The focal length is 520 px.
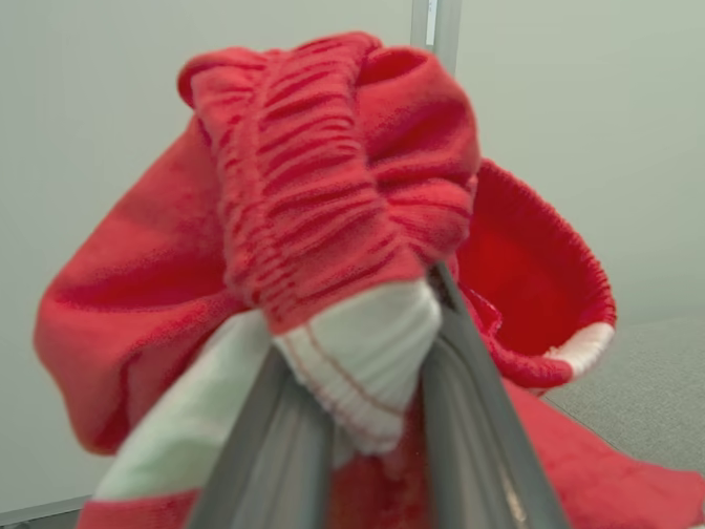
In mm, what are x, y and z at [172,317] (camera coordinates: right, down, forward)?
(-31, 9, 90)

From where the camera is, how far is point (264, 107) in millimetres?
76

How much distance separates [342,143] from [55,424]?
814mm

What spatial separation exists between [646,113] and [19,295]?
1.145 meters

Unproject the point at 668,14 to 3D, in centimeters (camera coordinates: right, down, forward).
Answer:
(63.8, -50.1, 96.5)

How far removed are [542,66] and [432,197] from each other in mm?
934

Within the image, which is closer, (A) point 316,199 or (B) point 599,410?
(A) point 316,199

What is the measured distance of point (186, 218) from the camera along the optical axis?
0.092 m

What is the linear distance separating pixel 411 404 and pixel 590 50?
3.392ft

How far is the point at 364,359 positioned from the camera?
0.068 m

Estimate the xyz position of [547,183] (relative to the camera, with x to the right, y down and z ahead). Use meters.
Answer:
(0.369, -0.153, 0.958)

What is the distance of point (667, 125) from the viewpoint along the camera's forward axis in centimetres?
105.2

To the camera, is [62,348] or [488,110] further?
[488,110]

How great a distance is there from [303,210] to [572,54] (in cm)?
100.1

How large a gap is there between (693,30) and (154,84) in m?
1.066

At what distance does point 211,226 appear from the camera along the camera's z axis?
0.091 m

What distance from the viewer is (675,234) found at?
3.802 ft

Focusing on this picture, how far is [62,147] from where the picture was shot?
63.3 cm

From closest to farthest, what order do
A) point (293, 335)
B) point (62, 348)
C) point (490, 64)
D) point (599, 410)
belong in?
1. point (293, 335)
2. point (62, 348)
3. point (599, 410)
4. point (490, 64)

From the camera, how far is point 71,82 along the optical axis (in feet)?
2.012

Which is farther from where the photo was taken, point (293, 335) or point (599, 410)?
point (599, 410)

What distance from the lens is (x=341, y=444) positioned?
2.92 inches

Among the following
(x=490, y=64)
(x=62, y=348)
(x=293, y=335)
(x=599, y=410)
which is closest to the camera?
(x=293, y=335)
